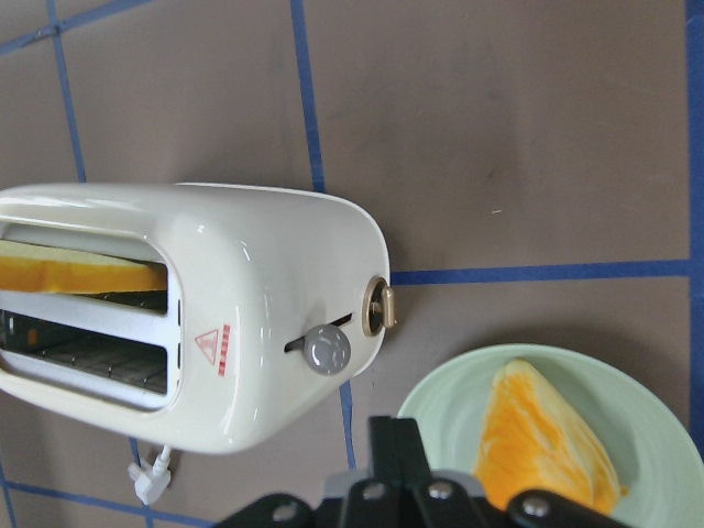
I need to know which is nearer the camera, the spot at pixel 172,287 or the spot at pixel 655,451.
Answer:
The spot at pixel 172,287.
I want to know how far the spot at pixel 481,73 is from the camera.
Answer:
0.321 m.
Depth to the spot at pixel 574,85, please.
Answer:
0.302 m.
